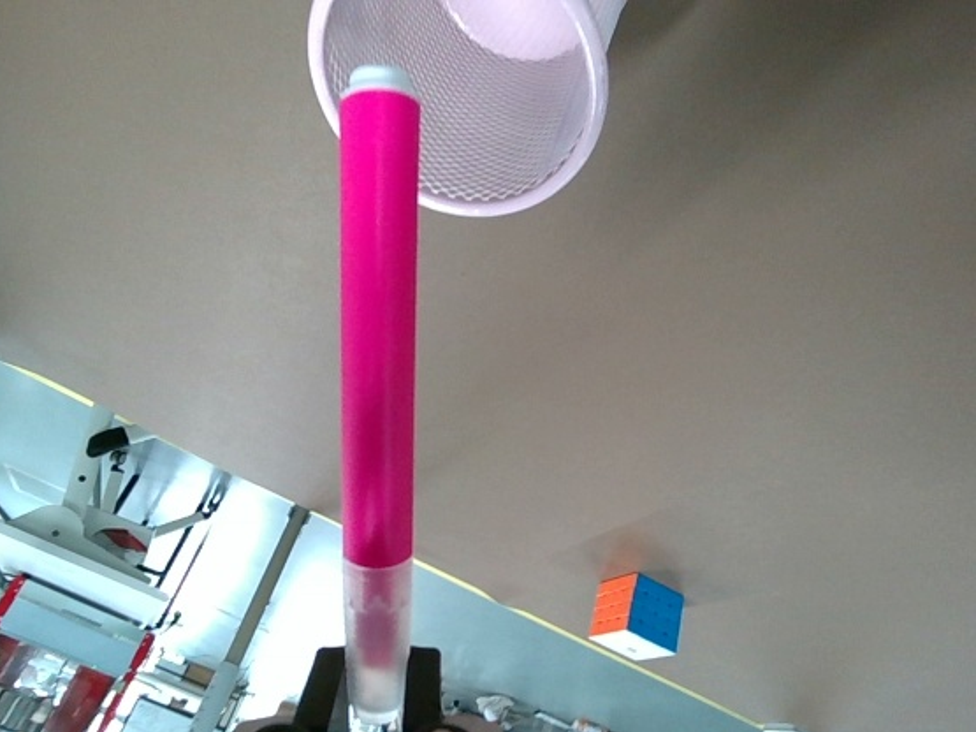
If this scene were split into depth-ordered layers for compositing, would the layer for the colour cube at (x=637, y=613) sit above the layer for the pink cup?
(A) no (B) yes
(A)
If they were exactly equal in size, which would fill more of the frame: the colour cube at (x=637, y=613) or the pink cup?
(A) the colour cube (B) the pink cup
(B)
